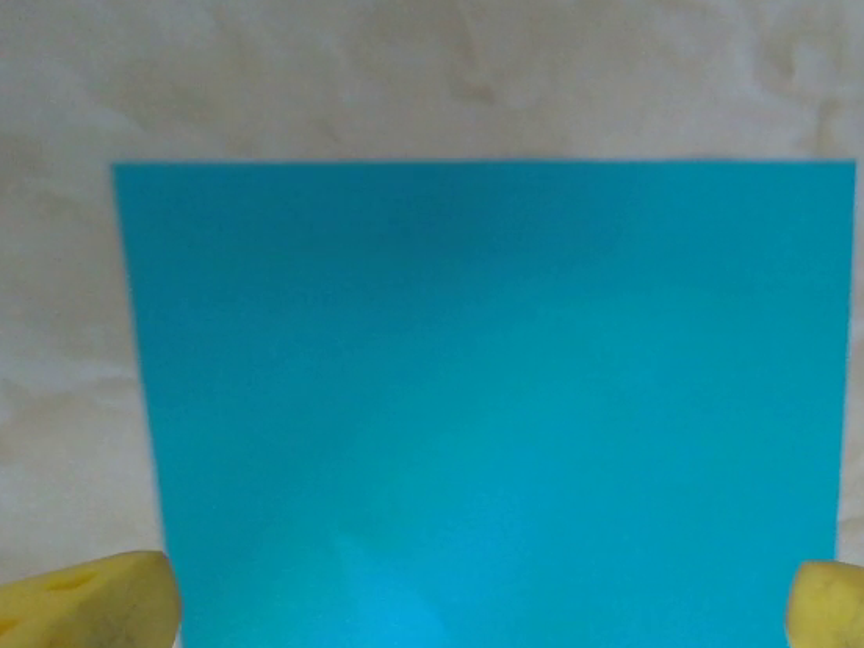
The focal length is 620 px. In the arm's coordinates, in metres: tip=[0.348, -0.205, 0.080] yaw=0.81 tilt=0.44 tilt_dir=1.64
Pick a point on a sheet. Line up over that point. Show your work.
Sheet: at (489, 421)
Spot straight below the gripper: (404, 465)
Gap right in the image ~ 0.022 m
Gap up in the image ~ 0.010 m
Image right, in the arm's axes = (cos(yaw), sin(yaw)) = (cos(0.81), sin(0.81)) = (0.689, 0.724)
Image up, in the arm's axes = (-sin(yaw), cos(yaw)) = (-0.724, 0.689)
Move = gap right * image right + gap up * image up = 0.022 * (0.689, 0.724) + 0.010 * (-0.724, 0.689) = (0.008, 0.023) m
Target = tip + move = (0.348, -0.205) + (0.008, 0.023) = (0.356, -0.182) m
Distance to move = sqrt(0.008**2 + 0.023**2) = 0.024 m
Lined up to begin with (within 0.02 m)? 0.024 >= 0.02, so no
